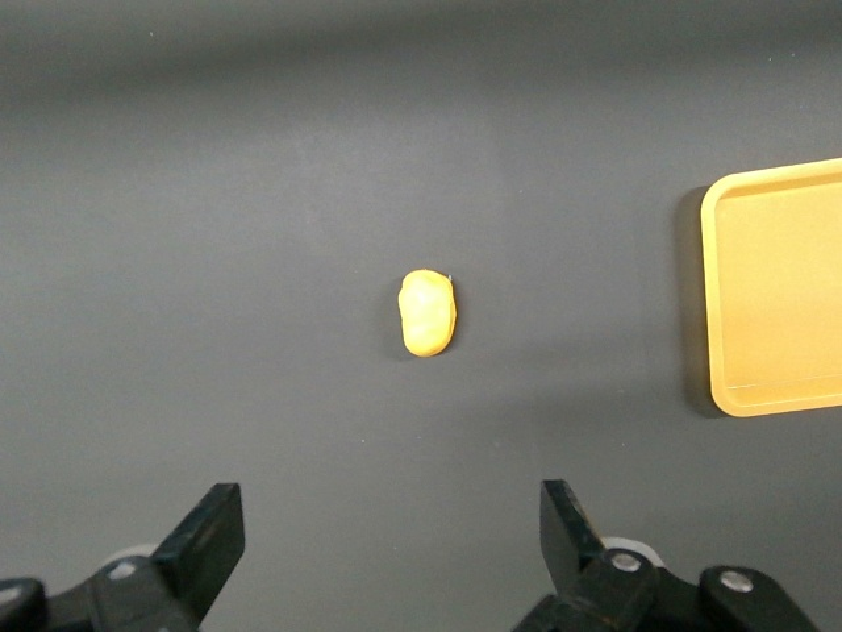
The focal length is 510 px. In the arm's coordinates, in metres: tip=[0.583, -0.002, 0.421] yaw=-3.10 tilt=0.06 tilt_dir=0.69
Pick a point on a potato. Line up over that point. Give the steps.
Potato: at (428, 312)
Spot straight below the gripper: (434, 334)
Offset right in the picture ≈ -0.006 m
Offset up in the picture ≈ 0.024 m
Picture right, in the arm's axes = (cos(yaw), sin(yaw)) = (cos(-3.10), sin(-3.10)) = (-0.999, -0.042)
Picture up, in the arm's axes = (-sin(yaw), cos(yaw)) = (0.042, -0.999)
Move = offset right × picture right + offset up × picture up = -0.006 × (-0.999, -0.042) + 0.024 × (0.042, -0.999) = (0.007, -0.024) m
New position = tip + move = (0.583, -0.002) + (0.007, -0.024) = (0.590, -0.026) m
Length of the move = √(0.007² + (-0.024)²) = 0.025 m
Lined up before moving (within 0.02 m)? 0.025 ≥ 0.02, so no
